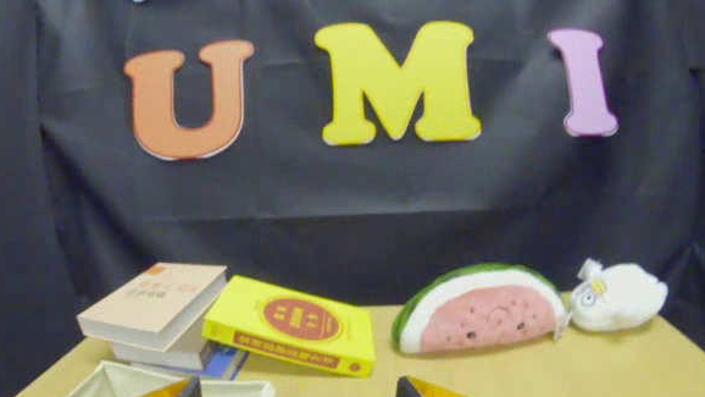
More than 110 centimeters between the camera and point x=311, y=208? Format: JSON
Answer:
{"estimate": false}
How far would I have to move to get from the white plush near x=619, y=296 to point x=227, y=149 in a straight line, in centimetres? Format: JSON
Answer:
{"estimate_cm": 84.6}
Find the distance between the white plush near x=619, y=296 and the camera. In centimetres, please. Format: JSON
Answer:
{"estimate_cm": 54.1}
For the yellow book near x=292, y=326 and point x=243, y=33, whose distance to the camera is larger? Format: JSON
Answer:
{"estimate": "point x=243, y=33"}
Quick one: depth of the watermelon plush near x=479, y=310, in centimetres? Format: JSON
Answer:
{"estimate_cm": 56.1}
camera to point x=99, y=110 distance pls
In centimetres, please. Format: JSON
Answer:
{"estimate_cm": 78.8}
